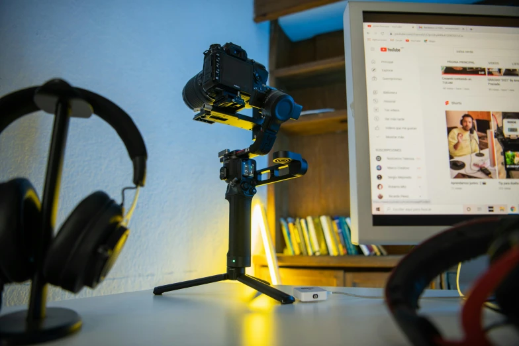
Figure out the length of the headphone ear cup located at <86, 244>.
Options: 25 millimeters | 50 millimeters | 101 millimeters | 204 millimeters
101 millimeters
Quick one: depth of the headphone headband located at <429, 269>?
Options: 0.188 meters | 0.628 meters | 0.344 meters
0.344 meters
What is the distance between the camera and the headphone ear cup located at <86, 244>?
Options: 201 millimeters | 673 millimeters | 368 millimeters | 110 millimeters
368 millimeters
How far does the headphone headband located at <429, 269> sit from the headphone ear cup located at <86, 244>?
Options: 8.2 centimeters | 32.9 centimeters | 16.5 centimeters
32.9 centimeters
